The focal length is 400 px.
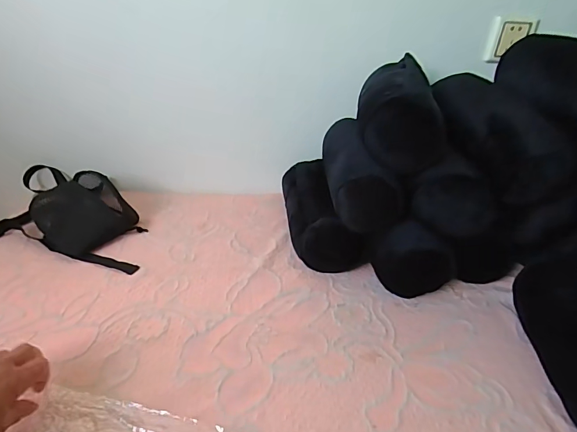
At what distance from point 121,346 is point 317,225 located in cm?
34.6

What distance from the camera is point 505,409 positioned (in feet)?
1.60

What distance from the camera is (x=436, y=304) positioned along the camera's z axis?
0.64 meters

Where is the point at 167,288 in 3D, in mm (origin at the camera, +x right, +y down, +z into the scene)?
(-192, 114, 611)

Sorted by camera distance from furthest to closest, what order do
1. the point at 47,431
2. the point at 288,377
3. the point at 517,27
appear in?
the point at 517,27 → the point at 288,377 → the point at 47,431

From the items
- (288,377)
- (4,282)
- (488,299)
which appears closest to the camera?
(288,377)

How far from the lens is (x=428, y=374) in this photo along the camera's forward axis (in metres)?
0.52

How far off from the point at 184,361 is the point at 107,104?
0.84m

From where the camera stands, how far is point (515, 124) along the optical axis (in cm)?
58.5

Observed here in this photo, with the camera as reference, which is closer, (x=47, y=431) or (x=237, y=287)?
(x=47, y=431)

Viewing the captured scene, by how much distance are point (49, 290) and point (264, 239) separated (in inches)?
14.67

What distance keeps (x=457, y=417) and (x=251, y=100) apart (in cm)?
91.2

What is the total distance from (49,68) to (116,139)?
0.777 feet

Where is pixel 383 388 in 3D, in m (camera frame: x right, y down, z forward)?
(0.115, 0.211, 0.495)

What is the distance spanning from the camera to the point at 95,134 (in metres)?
1.08

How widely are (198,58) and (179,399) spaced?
90.4cm

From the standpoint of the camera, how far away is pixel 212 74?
1.09m

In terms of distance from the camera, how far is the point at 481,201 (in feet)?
1.94

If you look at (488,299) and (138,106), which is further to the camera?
(138,106)

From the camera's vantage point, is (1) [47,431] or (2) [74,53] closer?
(1) [47,431]

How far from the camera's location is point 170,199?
2.818 ft

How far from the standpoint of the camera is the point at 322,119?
1091mm

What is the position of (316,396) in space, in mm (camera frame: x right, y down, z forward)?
(33, 214, 474)
